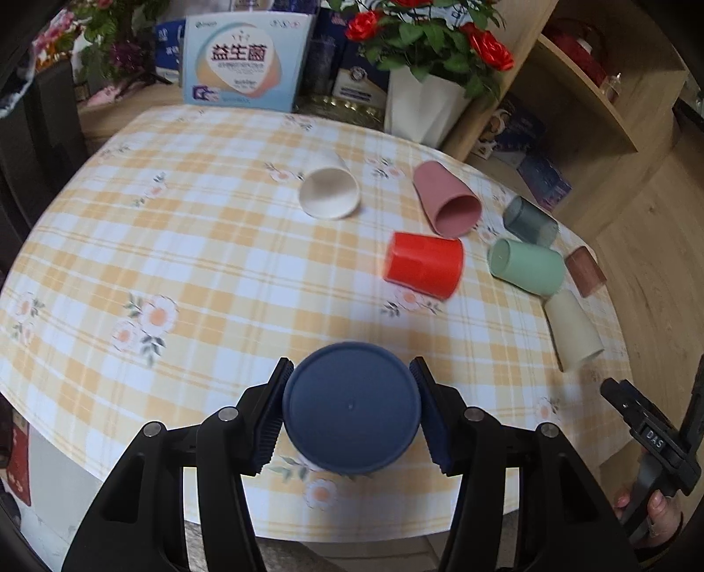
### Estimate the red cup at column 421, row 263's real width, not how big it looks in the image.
Around 7.1 cm, I'd say.

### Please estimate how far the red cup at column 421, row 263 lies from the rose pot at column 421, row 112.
Just about 34.8 cm.

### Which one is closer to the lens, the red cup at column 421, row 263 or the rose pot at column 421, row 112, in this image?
The red cup is nearer.

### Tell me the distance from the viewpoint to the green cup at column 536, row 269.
It's about 29.1 cm away.

